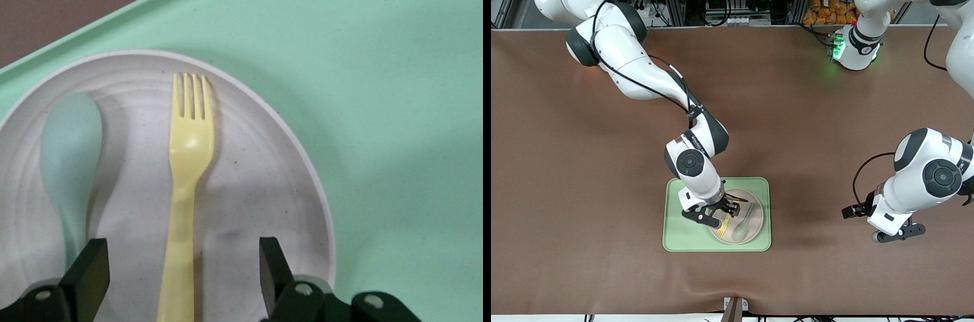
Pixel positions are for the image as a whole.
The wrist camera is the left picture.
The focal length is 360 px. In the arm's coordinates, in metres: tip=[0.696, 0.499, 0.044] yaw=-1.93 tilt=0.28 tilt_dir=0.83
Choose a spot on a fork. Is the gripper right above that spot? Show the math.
Fork: pixel (186, 184)
Where the gripper would land: (203, 228)
Error right in the image: about -0.006 m
Error up in the image: about 0.025 m
Image right, in the arm's axes = (cos(yaw), sin(yaw)) = (cos(-1.93), sin(-1.93)) = (-0.352, -0.936)
Image up, in the arm's axes = (-sin(yaw), cos(yaw)) = (0.936, -0.352)
Move = error right * image right + error up * image up = -0.006 * (-0.352, -0.936) + 0.025 * (0.936, -0.352) = (0.026, -0.003) m
New position = tip + move = (0.696, 0.499) + (0.026, -0.003) = (0.722, 0.496) m
Length of the move = sqrt(0.026^2 + (-0.003)^2) = 0.026 m
Lined up (within 0.02 m)? 0.026 >= 0.02, so no
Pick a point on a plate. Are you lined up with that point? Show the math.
Plate: pixel (260, 203)
Where the gripper would land: (203, 228)
Error right in the image: about 0.031 m
Error up in the image: about 0.015 m
Image right, in the arm's axes = (cos(yaw), sin(yaw)) = (cos(-1.93), sin(-1.93)) = (-0.352, -0.936)
Image up, in the arm's axes = (-sin(yaw), cos(yaw)) = (0.936, -0.352)
Move = error right * image right + error up * image up = 0.031 * (-0.352, -0.936) + 0.015 * (0.936, -0.352) = (0.003, -0.034) m
New position = tip + move = (0.696, 0.499) + (0.003, -0.034) = (0.699, 0.465) m
Length of the move = sqrt(0.003^2 + (-0.034)^2) = 0.034 m
Lined up (within 0.02 m)? 0.034 >= 0.02, so no
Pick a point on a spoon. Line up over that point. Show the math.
Spoon: pixel (74, 156)
Where the gripper would land: (203, 228)
Error right in the image: about -0.063 m
Error up in the image: about 0.040 m
Image right, in the arm's axes = (cos(yaw), sin(yaw)) = (cos(-1.93), sin(-1.93)) = (-0.352, -0.936)
Image up, in the arm's axes = (-sin(yaw), cos(yaw)) = (0.936, -0.352)
Move = error right * image right + error up * image up = -0.063 * (-0.352, -0.936) + 0.040 * (0.936, -0.352) = (0.060, 0.045) m
New position = tip + move = (0.696, 0.499) + (0.060, 0.045) = (0.756, 0.544) m
Length of the move = sqrt(0.060^2 + 0.045^2) = 0.075 m
Already lined up (within 0.02 m)? 0.075 >= 0.02, so no
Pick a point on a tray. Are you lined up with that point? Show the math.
Tray: pixel (391, 80)
Where the gripper would land: (203, 228)
Error right in the image: about 0.096 m
Error up in the image: about 0.078 m
Image right, in the arm's axes = (cos(yaw), sin(yaw)) = (cos(-1.93), sin(-1.93)) = (-0.352, -0.936)
Image up, in the arm's axes = (-sin(yaw), cos(yaw)) = (0.936, -0.352)
Move = error right * image right + error up * image up = 0.096 * (-0.352, -0.936) + 0.078 * (0.936, -0.352) = (0.039, -0.117) m
New position = tip + move = (0.696, 0.499) + (0.039, -0.117) = (0.735, 0.382) m
Length of the move = sqrt(0.039^2 + (-0.117)^2) = 0.123 m
Lined up (within 0.02 m)? 0.123 >= 0.02, so no
